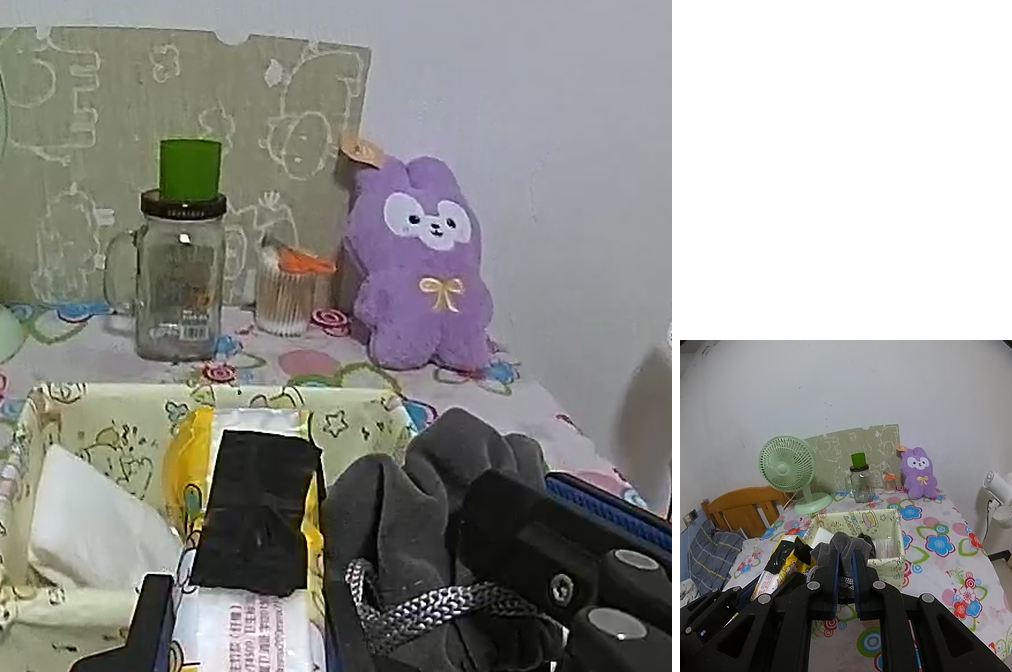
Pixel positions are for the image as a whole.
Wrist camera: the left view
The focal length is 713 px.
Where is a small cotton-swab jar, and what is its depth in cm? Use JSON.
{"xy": [289, 294], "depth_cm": 66.2}
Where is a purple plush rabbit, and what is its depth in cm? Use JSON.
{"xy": [423, 265], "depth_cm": 62.0}
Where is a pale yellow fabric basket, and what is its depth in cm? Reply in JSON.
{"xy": [47, 612], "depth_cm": 22.5}
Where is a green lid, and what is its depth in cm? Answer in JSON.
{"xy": [190, 171], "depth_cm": 54.7}
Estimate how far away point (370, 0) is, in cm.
60.6
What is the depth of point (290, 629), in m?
0.099
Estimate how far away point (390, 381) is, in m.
0.612
